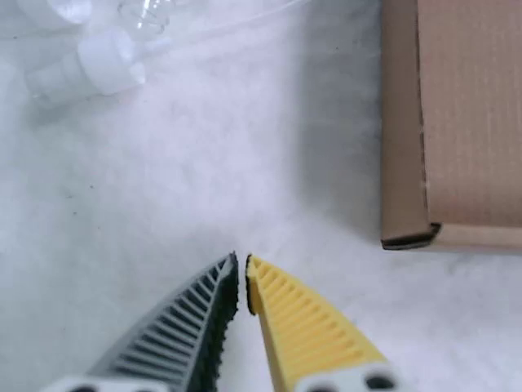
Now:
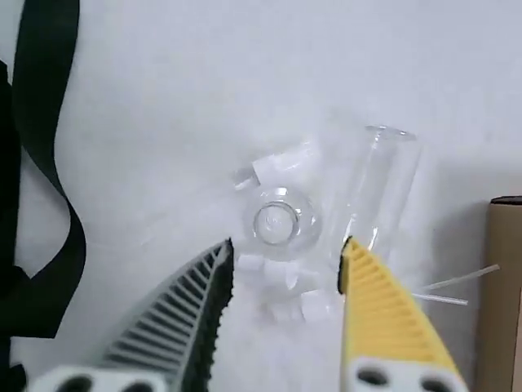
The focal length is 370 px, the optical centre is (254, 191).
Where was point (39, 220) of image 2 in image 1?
out of view
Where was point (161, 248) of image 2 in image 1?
out of view
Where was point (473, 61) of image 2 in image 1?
out of view
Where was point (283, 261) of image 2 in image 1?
out of view
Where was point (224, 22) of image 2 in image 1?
out of view
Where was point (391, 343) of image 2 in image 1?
on the gripper
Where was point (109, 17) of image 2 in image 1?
out of view
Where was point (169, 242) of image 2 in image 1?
out of view
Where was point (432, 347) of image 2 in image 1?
on the gripper
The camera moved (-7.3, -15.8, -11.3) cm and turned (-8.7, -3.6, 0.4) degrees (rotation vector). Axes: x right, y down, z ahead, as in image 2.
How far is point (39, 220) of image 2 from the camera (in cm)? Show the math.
Same point in image 1: out of view, so can't triangulate
Depth by eye ≈ 26.8 cm
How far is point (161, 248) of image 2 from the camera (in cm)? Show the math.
Same point in image 1: out of view, so can't triangulate
Depth by eye ≈ 26.3 cm
